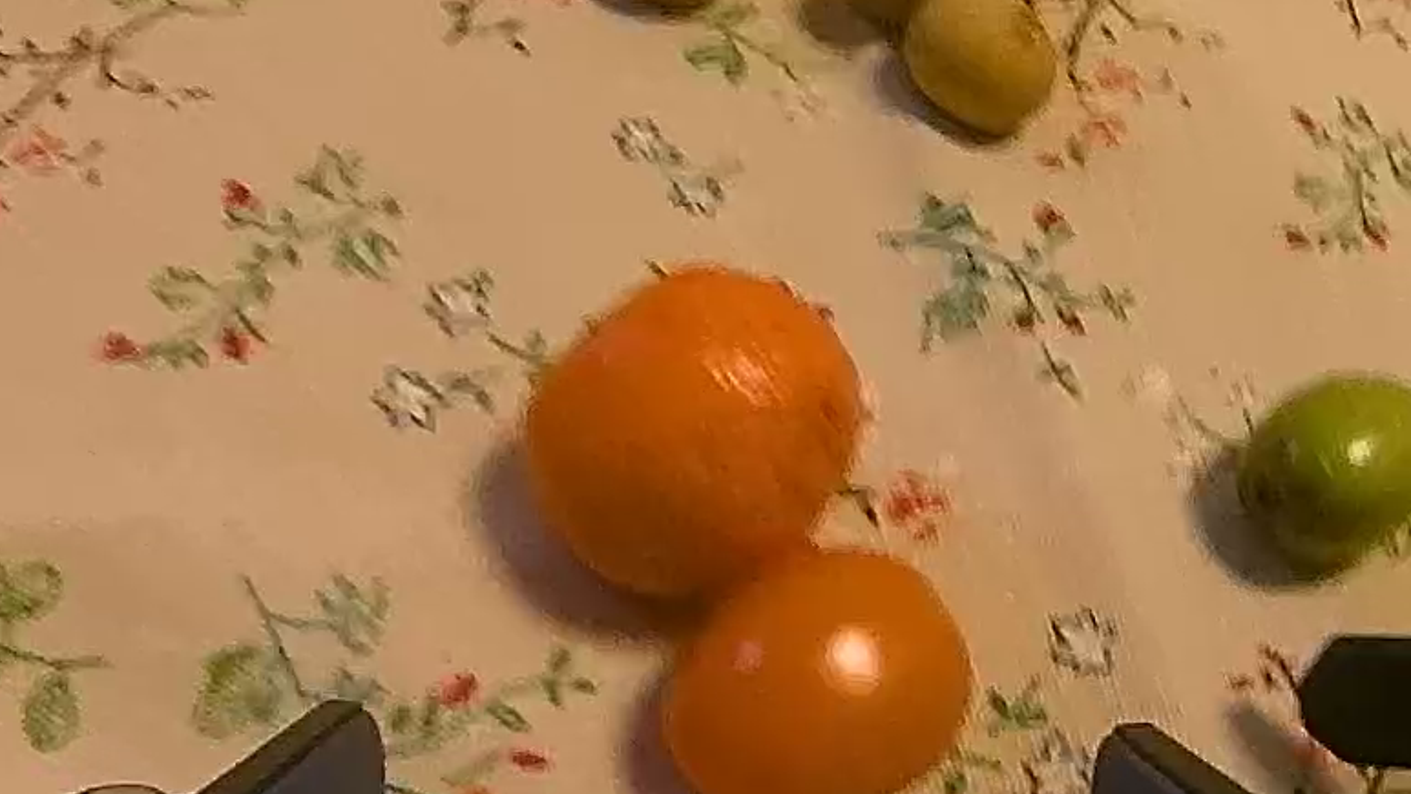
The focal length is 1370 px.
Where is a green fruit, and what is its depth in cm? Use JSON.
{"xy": [1338, 468], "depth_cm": 18.2}
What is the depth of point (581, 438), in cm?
16.0
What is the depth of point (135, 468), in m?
0.18
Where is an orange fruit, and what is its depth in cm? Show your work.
Position in the image: (689, 435)
Opposite edges: (546, 519), (840, 343)
Apparent size = √((840 − 546)² + (519 − 343)²) = 343 px
Actual size ≈ 4.3 cm
Distance = focal length × actual size / apparent size = 1370 × 4.3 / 343 = 17.2 cm
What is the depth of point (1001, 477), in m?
0.20
